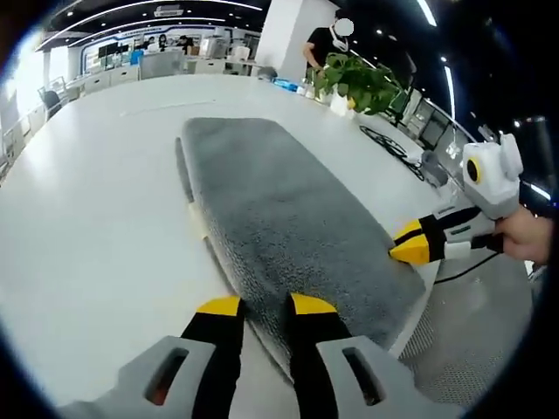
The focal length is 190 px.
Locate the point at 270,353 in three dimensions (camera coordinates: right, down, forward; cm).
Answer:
(-0.2, 9.5, 9.7)

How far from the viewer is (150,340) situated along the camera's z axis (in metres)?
0.080

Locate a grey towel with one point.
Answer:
[279, 201]

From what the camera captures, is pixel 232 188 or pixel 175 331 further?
pixel 232 188

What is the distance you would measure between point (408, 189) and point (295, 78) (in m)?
3.312

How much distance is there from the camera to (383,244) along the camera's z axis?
0.175 meters

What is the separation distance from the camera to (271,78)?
2.755 ft

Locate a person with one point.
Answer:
[327,44]

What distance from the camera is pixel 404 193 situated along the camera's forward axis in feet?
1.070

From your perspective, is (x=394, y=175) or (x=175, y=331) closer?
(x=175, y=331)

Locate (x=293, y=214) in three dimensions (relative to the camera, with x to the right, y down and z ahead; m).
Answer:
(0.019, 0.002, 0.165)

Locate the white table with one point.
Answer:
(96,218)

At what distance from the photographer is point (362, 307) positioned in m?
0.119

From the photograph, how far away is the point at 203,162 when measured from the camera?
0.597ft

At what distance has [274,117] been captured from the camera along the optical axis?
1.291 ft

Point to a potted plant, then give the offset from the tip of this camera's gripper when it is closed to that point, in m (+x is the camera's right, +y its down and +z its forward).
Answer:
(358,83), offset (0.319, -0.523, 0.381)

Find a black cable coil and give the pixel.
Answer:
[384, 140]

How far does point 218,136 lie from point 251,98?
14.48 inches

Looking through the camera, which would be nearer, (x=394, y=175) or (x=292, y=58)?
(x=394, y=175)

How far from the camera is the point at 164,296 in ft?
0.340

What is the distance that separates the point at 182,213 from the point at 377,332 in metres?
0.198

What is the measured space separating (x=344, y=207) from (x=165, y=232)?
0.182 metres
